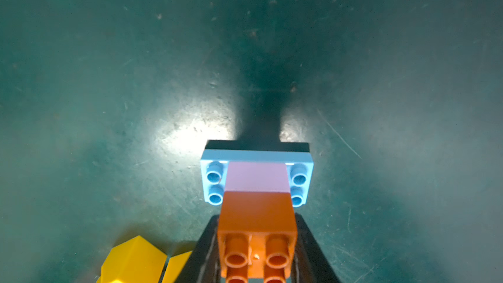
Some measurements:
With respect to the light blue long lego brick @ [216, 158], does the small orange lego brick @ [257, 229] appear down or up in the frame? down
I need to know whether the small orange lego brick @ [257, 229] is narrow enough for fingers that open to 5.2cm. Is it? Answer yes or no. Yes.
